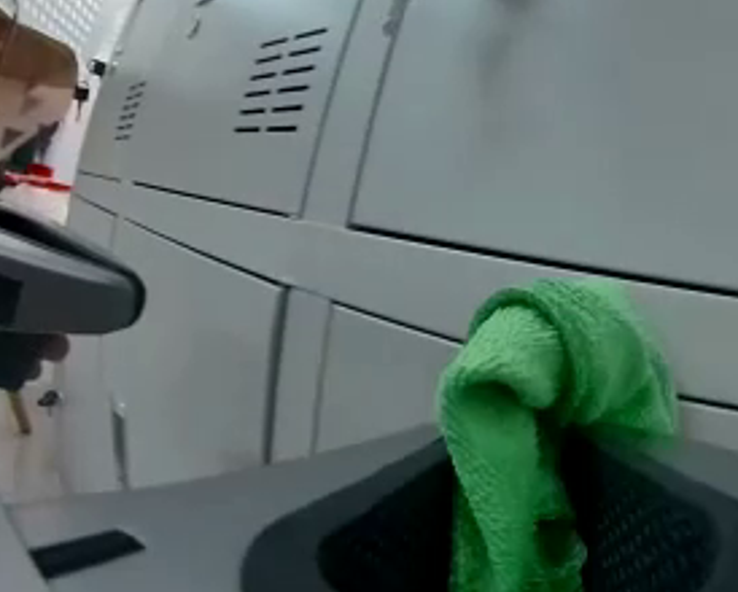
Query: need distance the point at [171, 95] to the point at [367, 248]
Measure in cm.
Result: roughly 28.7 centimeters
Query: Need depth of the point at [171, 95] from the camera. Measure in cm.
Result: I'd say 34.5 centimeters.
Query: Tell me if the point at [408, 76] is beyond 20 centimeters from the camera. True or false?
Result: false
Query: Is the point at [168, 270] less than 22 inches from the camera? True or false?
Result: true
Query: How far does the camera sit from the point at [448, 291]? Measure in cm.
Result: The depth is 14.9 centimeters.
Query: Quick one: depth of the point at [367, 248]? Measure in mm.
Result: Looks like 176 millimeters.
